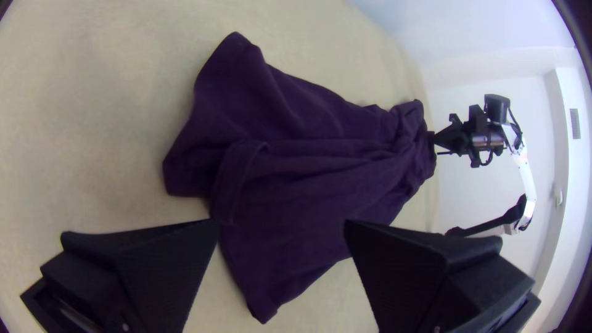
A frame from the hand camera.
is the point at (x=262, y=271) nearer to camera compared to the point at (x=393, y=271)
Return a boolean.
False
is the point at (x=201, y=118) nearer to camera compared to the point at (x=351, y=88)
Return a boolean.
True
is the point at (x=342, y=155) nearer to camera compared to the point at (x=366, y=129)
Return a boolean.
True
